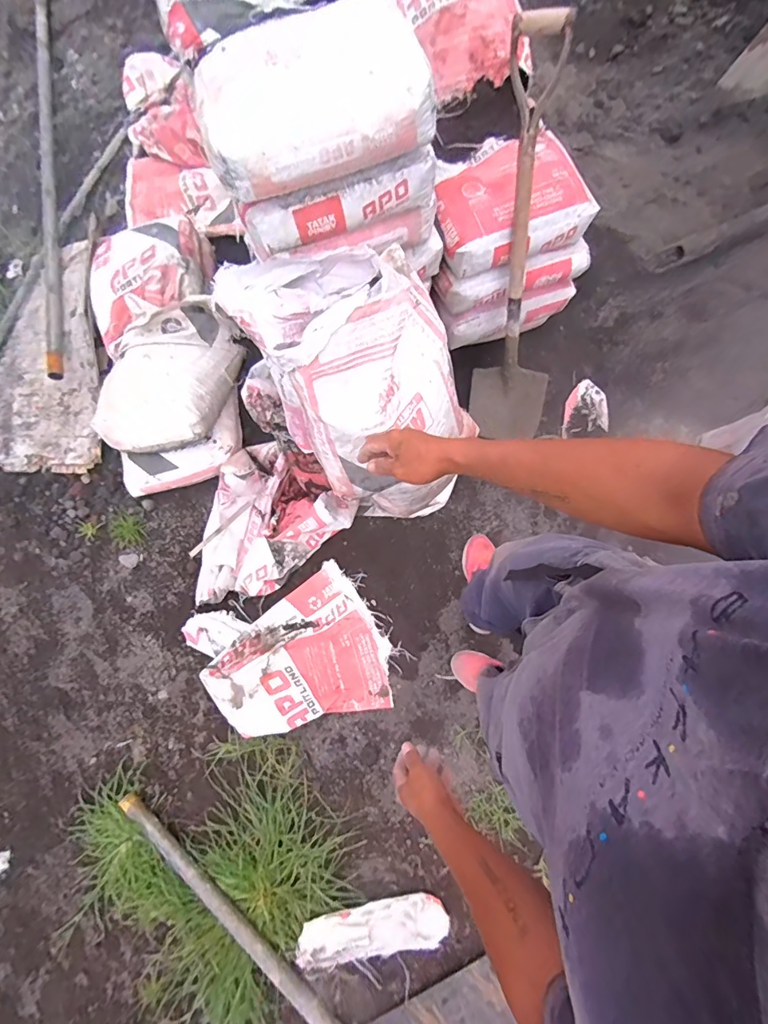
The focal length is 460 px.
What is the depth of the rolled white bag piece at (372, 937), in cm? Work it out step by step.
Endpoints: (296, 947), (449, 917)
Real span: about 39.7 cm
Span in the image = sqrt((449 - 296)^2 + (947 - 917)^2) = 156 px
Distance = focal length * real span / span in the image = 460 * 39.7 / 156 = 117.1 cm
